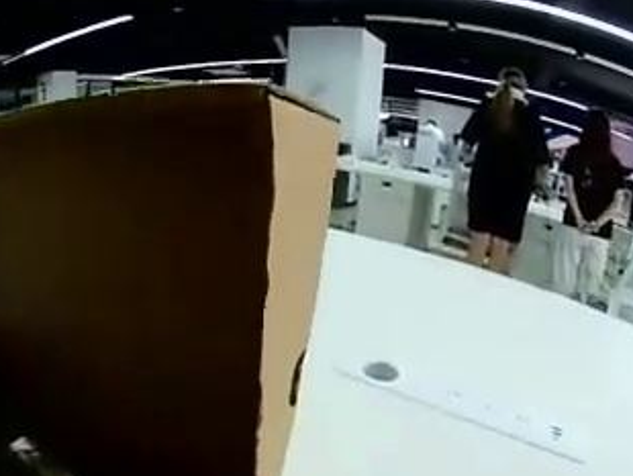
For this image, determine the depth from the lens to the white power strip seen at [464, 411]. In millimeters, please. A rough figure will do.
approximately 404 millimetres

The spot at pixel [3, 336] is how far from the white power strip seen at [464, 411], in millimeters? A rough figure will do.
approximately 422 millimetres

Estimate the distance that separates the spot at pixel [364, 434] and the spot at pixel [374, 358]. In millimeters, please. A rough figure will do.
approximately 144 millimetres

